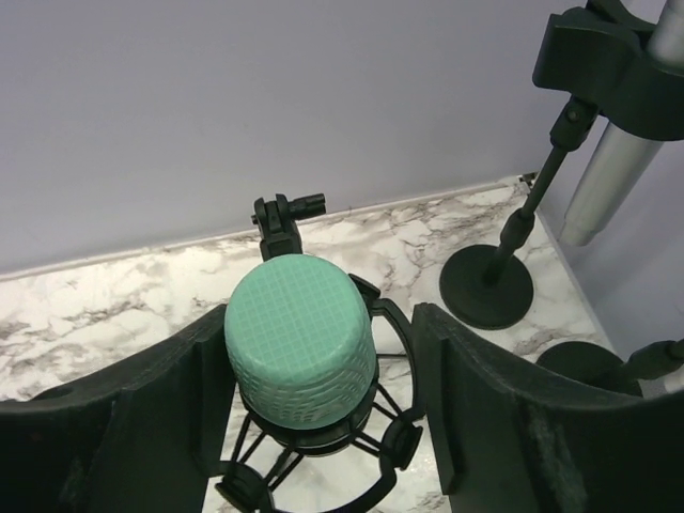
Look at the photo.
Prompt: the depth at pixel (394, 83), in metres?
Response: about 0.423 m

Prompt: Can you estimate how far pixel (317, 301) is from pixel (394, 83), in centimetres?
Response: about 36.2 cm

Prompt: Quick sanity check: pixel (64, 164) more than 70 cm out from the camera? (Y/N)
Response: N

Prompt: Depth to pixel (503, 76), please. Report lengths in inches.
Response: about 17.4 in

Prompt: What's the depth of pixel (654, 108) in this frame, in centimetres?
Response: about 22.3 cm

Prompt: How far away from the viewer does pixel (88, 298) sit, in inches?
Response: about 20.8 in

